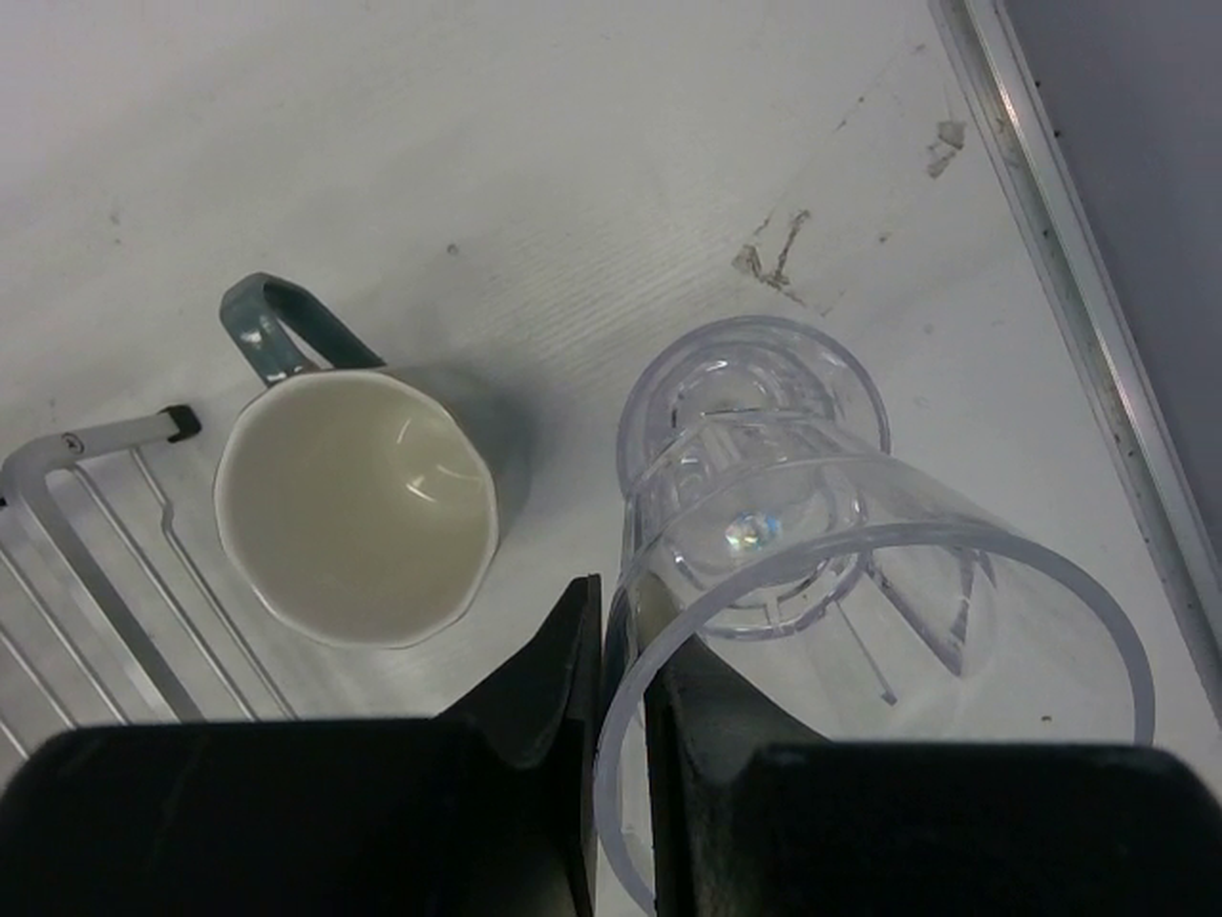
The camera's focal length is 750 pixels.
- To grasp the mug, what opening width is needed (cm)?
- 8.2 cm.
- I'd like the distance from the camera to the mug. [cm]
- 28.1 cm.
